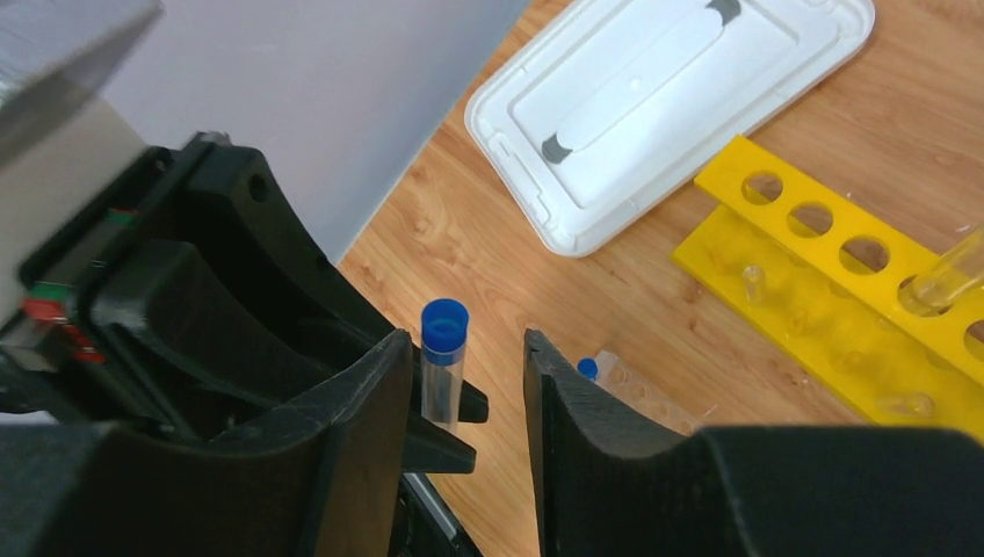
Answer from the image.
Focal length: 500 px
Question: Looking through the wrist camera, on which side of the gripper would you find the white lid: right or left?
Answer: Right.

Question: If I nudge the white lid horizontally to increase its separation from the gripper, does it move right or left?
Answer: Right.

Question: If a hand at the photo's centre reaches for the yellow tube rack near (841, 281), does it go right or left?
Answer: Right.

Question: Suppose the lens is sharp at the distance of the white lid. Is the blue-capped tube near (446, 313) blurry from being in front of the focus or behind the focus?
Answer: In front of the focus.

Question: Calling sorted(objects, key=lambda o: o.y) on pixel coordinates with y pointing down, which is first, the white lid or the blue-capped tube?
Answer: The white lid.

